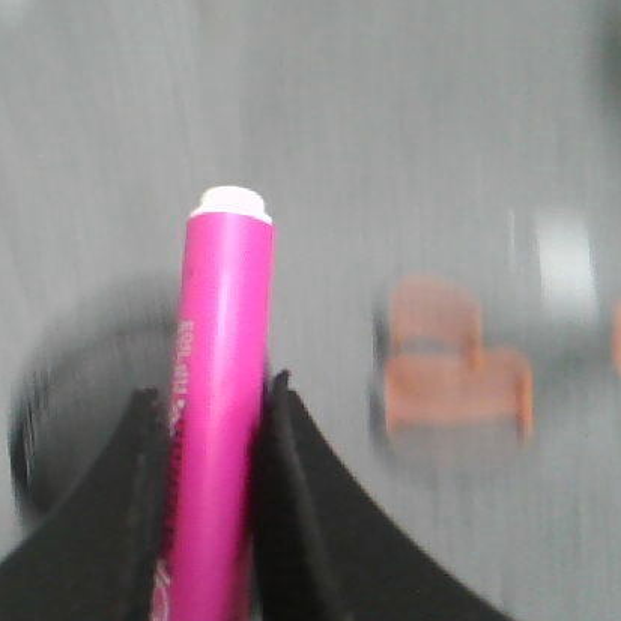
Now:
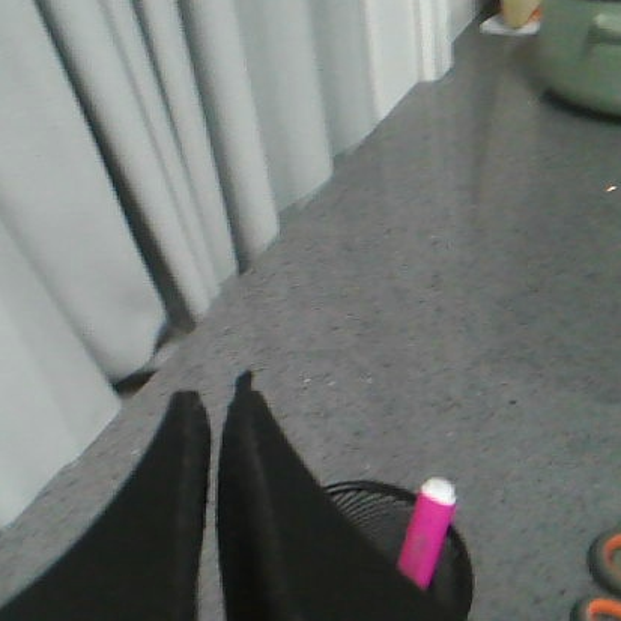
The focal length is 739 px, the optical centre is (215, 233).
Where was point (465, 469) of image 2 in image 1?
hidden
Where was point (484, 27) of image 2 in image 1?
out of view
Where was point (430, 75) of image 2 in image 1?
out of view
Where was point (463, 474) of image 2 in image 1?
hidden
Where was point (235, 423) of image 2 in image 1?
on the gripper
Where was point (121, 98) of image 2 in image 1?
out of view
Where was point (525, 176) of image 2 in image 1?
out of view
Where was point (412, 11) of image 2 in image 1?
out of view
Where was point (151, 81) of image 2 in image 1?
out of view
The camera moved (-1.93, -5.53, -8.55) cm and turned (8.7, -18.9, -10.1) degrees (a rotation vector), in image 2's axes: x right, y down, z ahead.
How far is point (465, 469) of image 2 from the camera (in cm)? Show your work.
In image 1: hidden, so can't triangulate
Depth ≈ 46.3 cm
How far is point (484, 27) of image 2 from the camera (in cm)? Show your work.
In image 1: out of view, so can't triangulate
Depth ≈ 104.1 cm
